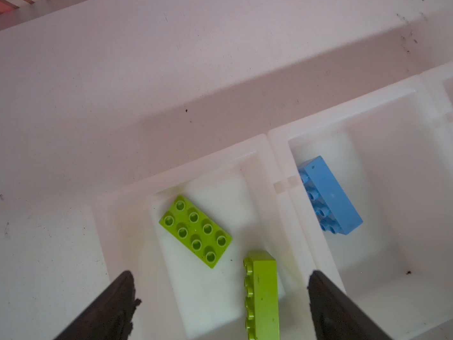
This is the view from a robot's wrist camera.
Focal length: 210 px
1. Would a robot that believes the blue lego at <339, 219> is further left than the green brick at <184, 220> in this view be mistaken?
yes
2. Suppose the green brick at <184, 220> and the blue lego at <339, 219> switched positions. On which side of the blue lego at <339, 219> would the green brick at <184, 220> then be, left or right?
right
